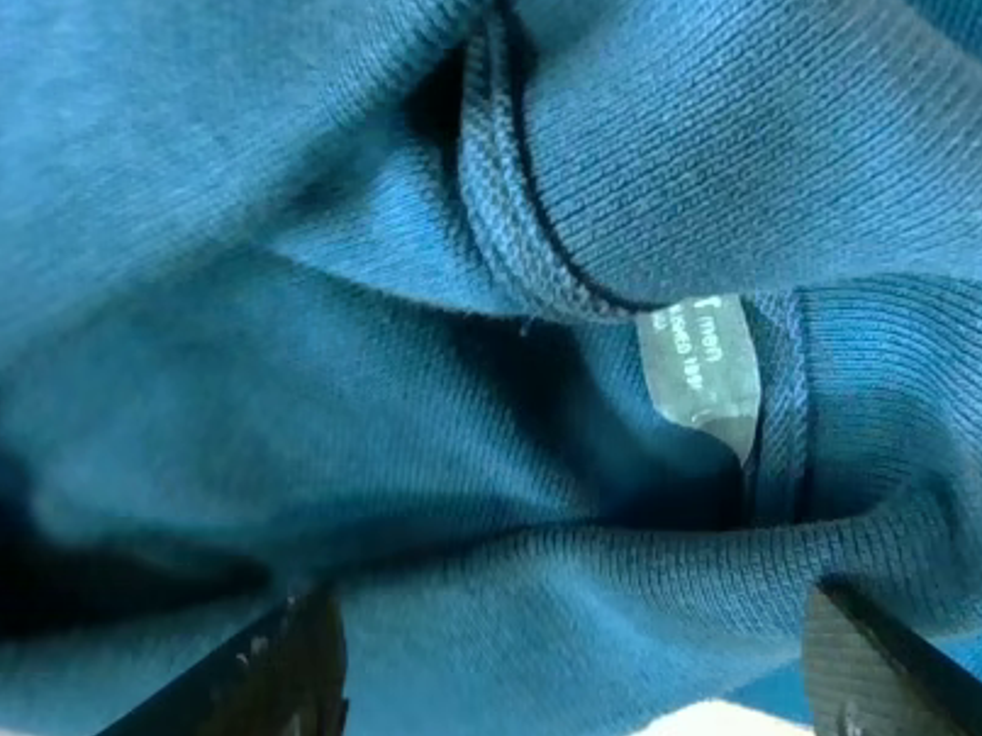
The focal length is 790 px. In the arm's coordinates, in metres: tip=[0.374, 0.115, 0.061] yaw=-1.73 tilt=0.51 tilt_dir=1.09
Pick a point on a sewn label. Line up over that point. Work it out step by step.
Sewn label: at (702, 357)
Where the gripper would land: (654, 545)
Gap right in the picture ≈ 0.001 m
Gap up in the picture ≈ 0.024 m
Picture right, in the arm's axes = (cos(yaw), sin(yaw)) = (cos(-1.73), sin(-1.73)) = (-0.159, -0.987)
Picture up, in the arm's axes = (-sin(yaw), cos(yaw)) = (0.987, -0.159)
Move = gap right · picture right + gap up · picture up = 0.001 · (-0.159, -0.987) + 0.024 · (0.987, -0.159) = (0.024, -0.005) m
Target = tip + move = (0.374, 0.115) + (0.024, -0.005) = (0.398, 0.110) m
Distance to move = √(0.024² + (-0.005)²) = 0.025 m
Lined up before moving (within 0.02 m)? 0.025 ≥ 0.02, so no
